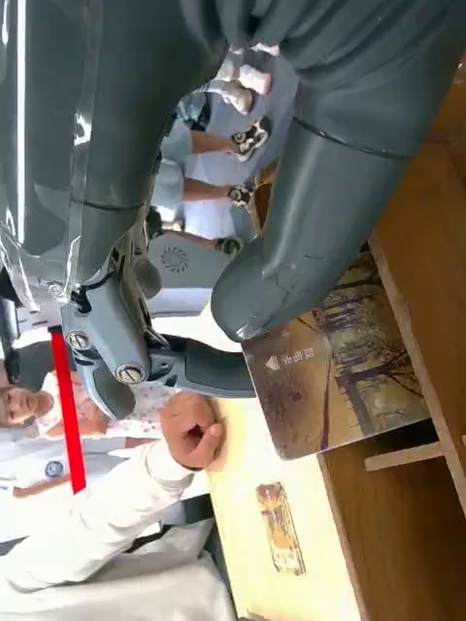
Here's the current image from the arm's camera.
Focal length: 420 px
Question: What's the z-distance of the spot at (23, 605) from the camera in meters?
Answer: 0.73

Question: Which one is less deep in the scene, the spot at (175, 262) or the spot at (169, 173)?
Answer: spot at (175, 262)

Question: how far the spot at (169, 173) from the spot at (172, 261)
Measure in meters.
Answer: 0.50

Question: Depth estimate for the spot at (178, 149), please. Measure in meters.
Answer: 1.80

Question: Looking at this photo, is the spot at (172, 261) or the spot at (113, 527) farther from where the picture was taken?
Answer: spot at (172, 261)

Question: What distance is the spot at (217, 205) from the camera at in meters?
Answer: 2.32

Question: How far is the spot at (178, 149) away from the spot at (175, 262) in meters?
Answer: 0.65

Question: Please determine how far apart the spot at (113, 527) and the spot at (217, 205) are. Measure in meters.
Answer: 1.89

